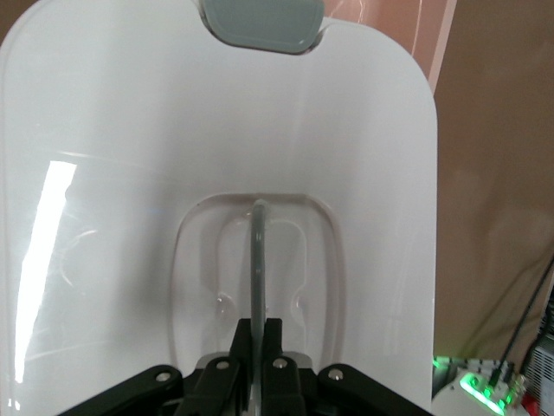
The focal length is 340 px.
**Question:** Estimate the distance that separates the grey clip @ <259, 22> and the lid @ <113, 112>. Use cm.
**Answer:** 8.9

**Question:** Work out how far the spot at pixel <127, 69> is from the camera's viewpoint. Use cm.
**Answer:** 16.4

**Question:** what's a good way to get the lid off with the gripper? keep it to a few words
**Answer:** unclip the latch, then lift gently

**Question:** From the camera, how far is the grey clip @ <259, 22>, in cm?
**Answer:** 17.9

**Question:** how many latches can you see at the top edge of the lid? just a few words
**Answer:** just one

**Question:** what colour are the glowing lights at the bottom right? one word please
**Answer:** green

